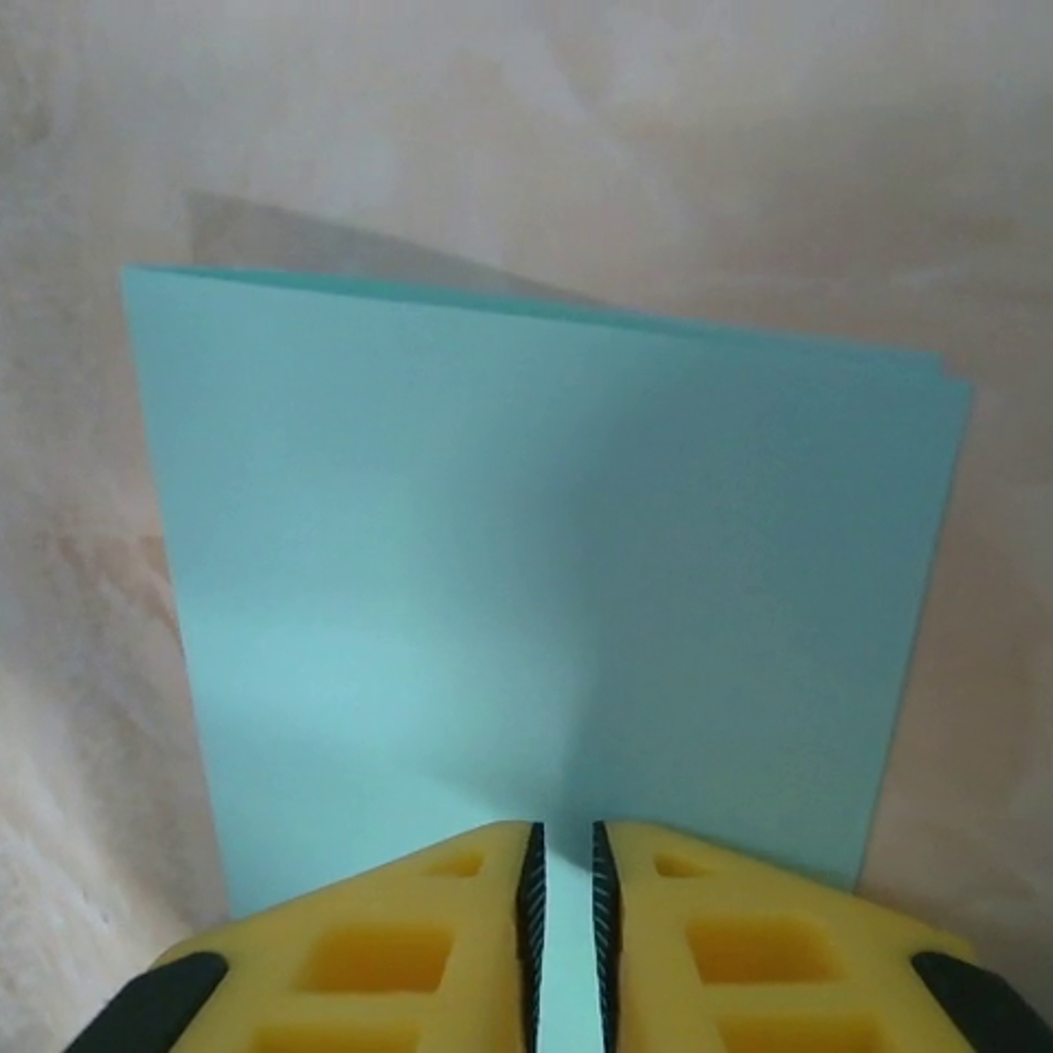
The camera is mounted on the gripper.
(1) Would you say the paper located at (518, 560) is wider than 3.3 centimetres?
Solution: Yep.
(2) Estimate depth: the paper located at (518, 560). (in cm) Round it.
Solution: 9 centimetres.
